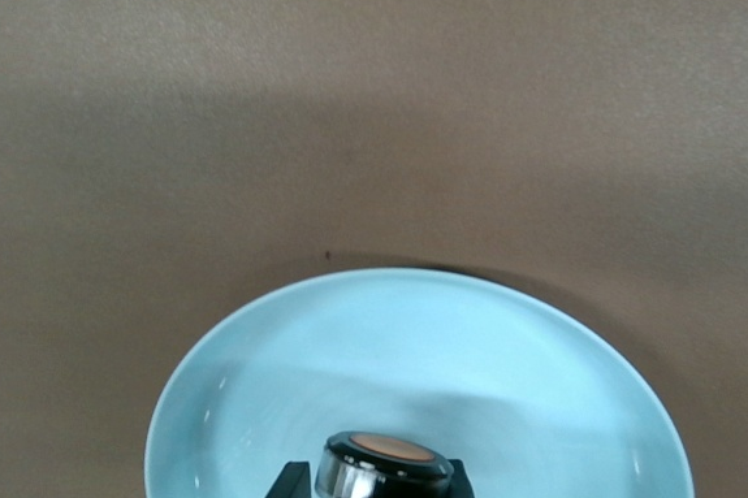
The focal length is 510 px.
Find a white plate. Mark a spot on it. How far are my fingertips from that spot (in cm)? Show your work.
Where the fingertips would meet: at (374, 488), depth ≈ 16.4 cm
White plate: at (452, 363), depth ≈ 16.6 cm
Forward = object depth - fingertip depth = 16.6 - 16.4 = 0.2 cm
Right of the fingertips ≈ 2.5 cm
Down from the fingertips ≈ -4.1 cm
Straight-line distance = sqrt(forward^2 + right^2 + down^2) = sqrt(0.2^2 + 2.5^2 + (-4.1)^2) = 4.8 cm
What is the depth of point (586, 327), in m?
0.158
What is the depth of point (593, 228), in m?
0.147
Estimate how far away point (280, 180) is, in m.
0.154
